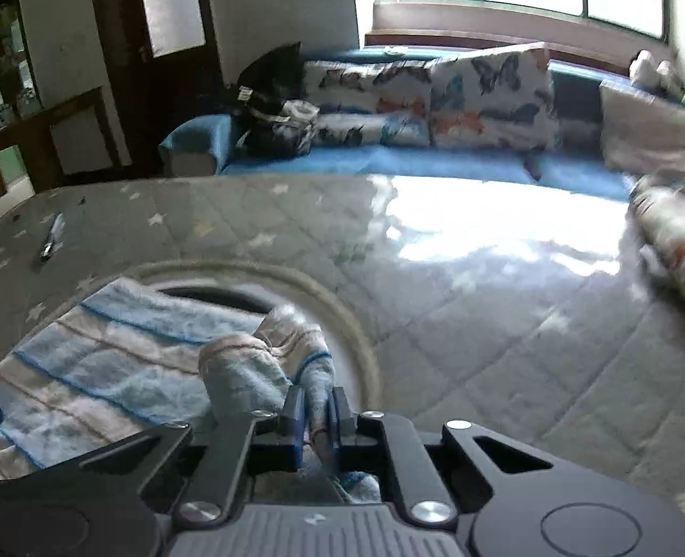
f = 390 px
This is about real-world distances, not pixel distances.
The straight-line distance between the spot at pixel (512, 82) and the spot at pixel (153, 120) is 214 centimetres.
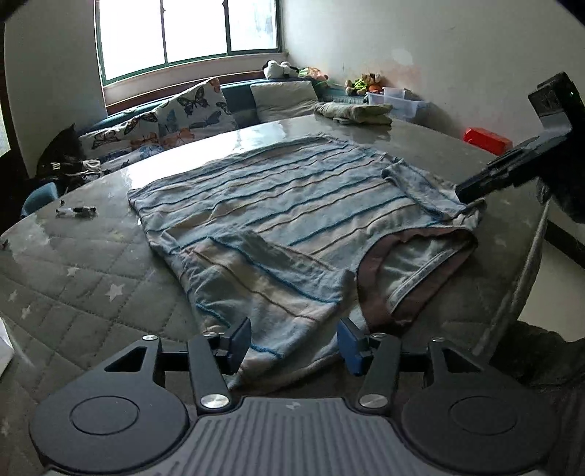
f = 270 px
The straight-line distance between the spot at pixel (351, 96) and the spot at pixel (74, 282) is 232 centimetres.
